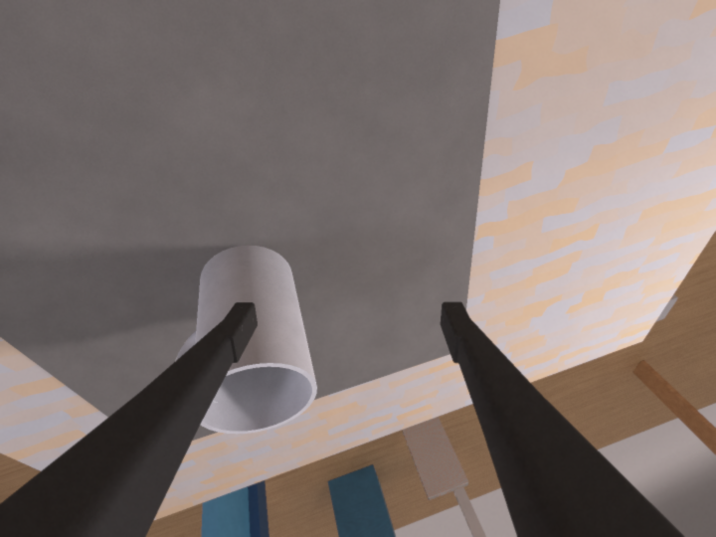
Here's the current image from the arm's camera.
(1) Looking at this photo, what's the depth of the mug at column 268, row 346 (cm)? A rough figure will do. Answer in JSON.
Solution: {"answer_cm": 20}
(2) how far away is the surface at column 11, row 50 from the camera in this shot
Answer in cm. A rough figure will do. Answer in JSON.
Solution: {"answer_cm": 16}
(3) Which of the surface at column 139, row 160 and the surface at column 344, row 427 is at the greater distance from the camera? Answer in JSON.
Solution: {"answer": "surface at column 344, row 427"}
